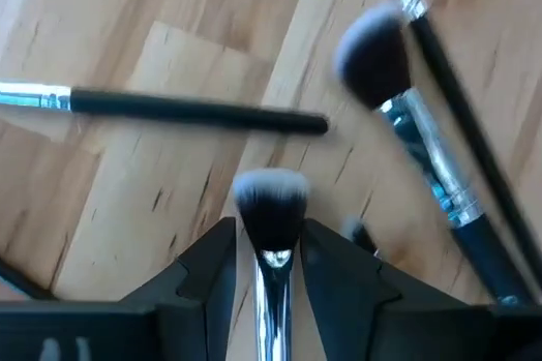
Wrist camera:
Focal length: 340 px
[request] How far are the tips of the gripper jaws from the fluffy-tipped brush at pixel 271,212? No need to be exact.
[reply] about 0.02 m
